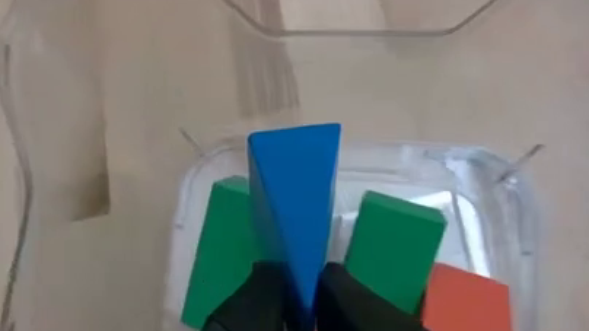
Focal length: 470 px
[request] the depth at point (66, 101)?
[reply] 23.1 cm
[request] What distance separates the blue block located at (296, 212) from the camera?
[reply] 10.5 cm
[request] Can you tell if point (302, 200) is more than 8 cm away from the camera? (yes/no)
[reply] Yes
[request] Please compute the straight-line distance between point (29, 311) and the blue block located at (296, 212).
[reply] 16.3 cm
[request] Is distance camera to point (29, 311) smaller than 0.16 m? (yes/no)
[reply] No
